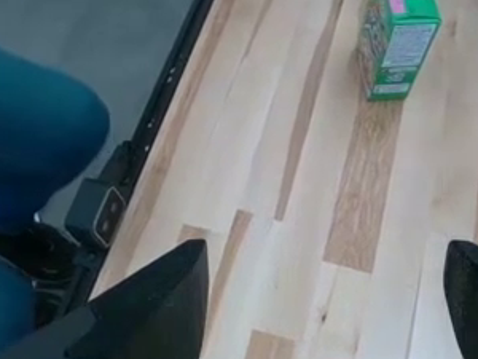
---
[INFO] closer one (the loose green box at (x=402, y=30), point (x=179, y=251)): point (x=179, y=251)
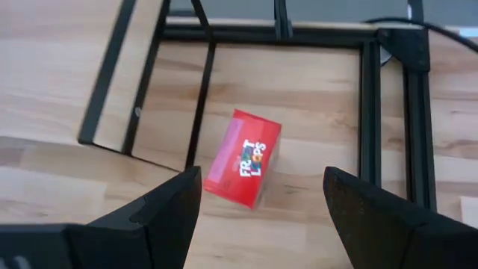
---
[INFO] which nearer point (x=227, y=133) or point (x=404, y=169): point (x=227, y=133)
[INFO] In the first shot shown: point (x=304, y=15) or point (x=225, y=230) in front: point (x=225, y=230)
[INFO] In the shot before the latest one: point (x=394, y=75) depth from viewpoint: 49.7 centimetres
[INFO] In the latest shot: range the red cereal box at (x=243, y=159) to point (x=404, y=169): 21.7 centimetres
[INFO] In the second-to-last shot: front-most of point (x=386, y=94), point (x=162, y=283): point (x=162, y=283)
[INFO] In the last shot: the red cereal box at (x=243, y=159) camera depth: 18.5 centimetres
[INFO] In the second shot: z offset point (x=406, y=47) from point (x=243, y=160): 11.7 centimetres
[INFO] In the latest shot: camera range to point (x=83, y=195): 32.8 centimetres
